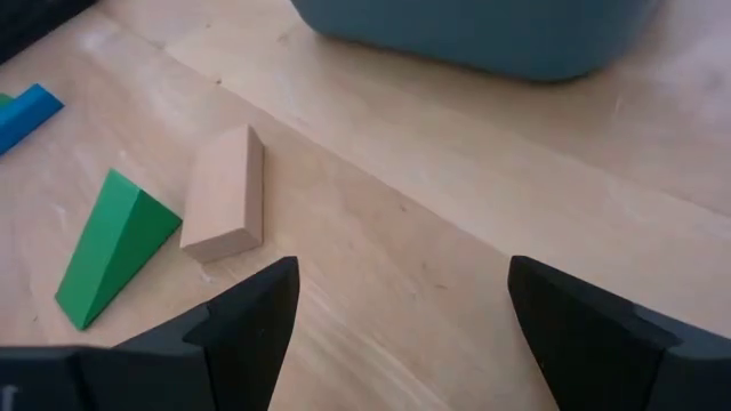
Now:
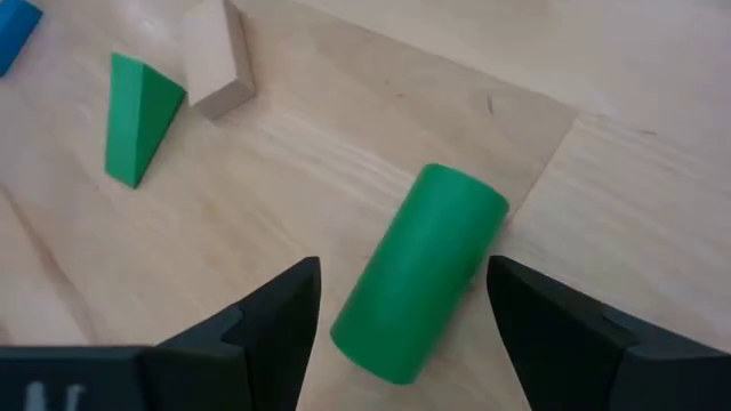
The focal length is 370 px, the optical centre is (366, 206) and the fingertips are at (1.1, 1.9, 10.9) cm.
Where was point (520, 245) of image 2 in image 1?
out of view
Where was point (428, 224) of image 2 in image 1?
out of view
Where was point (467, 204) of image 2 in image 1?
out of view
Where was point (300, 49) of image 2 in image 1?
[323, 202]
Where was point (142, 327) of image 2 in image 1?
out of view
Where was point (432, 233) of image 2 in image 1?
out of view
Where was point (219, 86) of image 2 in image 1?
[219, 233]
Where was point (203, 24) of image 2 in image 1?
[221, 155]
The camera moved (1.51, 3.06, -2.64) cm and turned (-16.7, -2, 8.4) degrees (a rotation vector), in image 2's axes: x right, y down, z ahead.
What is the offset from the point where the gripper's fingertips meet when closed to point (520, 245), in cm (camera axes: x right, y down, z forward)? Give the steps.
In image 1: out of view, so can't triangulate
Depth by eye ≈ 11.7 cm
Right of the camera = (x − centre x) × depth ÷ focal length = (520 − 366) × 11.7 ÷ 370 = 4.9 cm
Down from the camera = (y − centre y) × depth ÷ focal length = (245 − 206) × 11.7 ÷ 370 = 1.2 cm
From the fingertips = (right, down, depth) − fingertips = (4.9, 1.2, 11.7) − (1.1, 1.9, 10.9) = (3.8, -0.7, 0.8) cm
Between the fingers? maybe
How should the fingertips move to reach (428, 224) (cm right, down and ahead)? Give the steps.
In image 1: out of view, so can't triangulate
Depth by eye ≈ 10.0 cm
Right of the camera = (x − centre x) × depth ÷ focal length = (428 − 366) × 10.0 ÷ 370 = 1.7 cm
Down from the camera = (y − centre y) × depth ÷ focal length = (224 − 206) × 10.0 ÷ 370 = 0.5 cm
From the fingertips = (right, down, depth) − fingertips = (1.7, 0.5, 10.0) − (1.1, 1.9, 10.9) = (0.6, -1.4, -0.9) cm
Between the fingers? maybe
